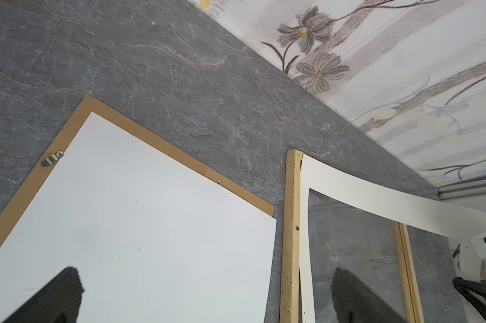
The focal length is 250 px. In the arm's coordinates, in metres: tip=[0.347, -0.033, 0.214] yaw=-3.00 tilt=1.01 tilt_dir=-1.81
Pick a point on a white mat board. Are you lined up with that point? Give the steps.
White mat board: pixel (166, 242)
Spot straight below the gripper: (101, 270)
Gap right in the picture: about 0.066 m
Gap up in the picture: about 0.026 m
Picture right, in the arm's axes = (cos(yaw), sin(yaw)) = (cos(-3.00), sin(-3.00)) = (-0.990, -0.141)
Picture up, in the arm's axes = (-sin(yaw), cos(yaw)) = (0.141, -0.990)
Move = gap right * picture right + gap up * picture up = 0.066 * (-0.990, -0.141) + 0.026 * (0.141, -0.990) = (-0.062, -0.035) m
New position = tip + move = (0.347, -0.033) + (-0.062, -0.035) = (0.285, -0.068) m
Length of the move = sqrt((-0.062)^2 + (-0.035)^2) = 0.071 m
Lined up (within 0.02 m)? 0.071 >= 0.02, so no
